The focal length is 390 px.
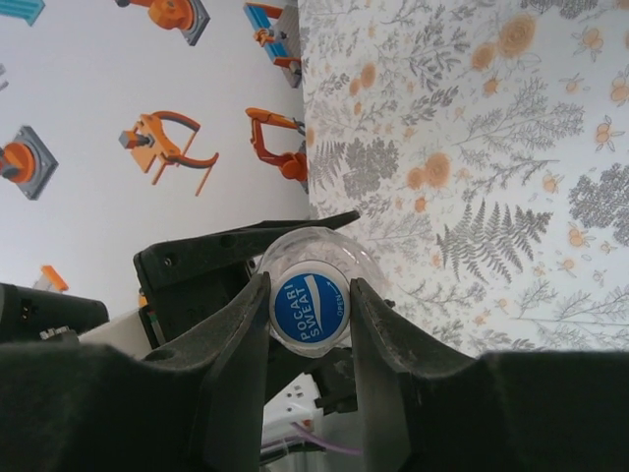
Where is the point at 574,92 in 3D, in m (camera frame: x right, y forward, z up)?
(0.243, 0.361, 0.133)

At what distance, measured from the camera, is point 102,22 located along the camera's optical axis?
0.70 meters

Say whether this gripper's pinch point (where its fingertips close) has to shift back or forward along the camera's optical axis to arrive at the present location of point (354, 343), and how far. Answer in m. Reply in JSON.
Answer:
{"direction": "back", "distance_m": 0.025}

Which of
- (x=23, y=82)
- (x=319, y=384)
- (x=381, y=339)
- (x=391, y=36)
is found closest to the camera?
(x=381, y=339)

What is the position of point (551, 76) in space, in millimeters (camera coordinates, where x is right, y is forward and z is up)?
(232, 378, 156)

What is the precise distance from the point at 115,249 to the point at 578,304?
0.72 metres

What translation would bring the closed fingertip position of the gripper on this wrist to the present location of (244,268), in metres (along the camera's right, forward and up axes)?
(-0.047, 0.113, -0.004)

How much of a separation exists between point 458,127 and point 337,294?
415mm

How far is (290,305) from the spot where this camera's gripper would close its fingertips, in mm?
19

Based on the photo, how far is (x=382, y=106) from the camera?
0.60 meters

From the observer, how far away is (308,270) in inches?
5.28

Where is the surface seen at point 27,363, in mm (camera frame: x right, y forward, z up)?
(-25, 33, -11)

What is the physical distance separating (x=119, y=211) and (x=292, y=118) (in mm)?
425

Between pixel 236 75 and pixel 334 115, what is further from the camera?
pixel 236 75

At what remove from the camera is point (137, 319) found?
0.20 meters

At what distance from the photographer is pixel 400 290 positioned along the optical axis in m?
0.60

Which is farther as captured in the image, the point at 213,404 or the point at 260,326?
the point at 260,326

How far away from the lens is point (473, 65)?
0.46 m

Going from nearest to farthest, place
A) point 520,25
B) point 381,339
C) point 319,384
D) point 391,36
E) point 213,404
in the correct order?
point 213,404
point 381,339
point 520,25
point 319,384
point 391,36

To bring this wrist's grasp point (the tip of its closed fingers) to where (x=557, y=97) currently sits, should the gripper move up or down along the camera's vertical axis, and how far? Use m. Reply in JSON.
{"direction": "up", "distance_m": 0.153}

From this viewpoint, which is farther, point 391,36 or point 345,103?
point 345,103

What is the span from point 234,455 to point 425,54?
0.55 meters

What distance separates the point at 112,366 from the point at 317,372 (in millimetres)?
537

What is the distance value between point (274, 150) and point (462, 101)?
487 mm

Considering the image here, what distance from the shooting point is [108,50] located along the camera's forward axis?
0.71 m

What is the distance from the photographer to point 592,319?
0.36m

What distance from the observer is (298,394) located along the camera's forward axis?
0.53 meters
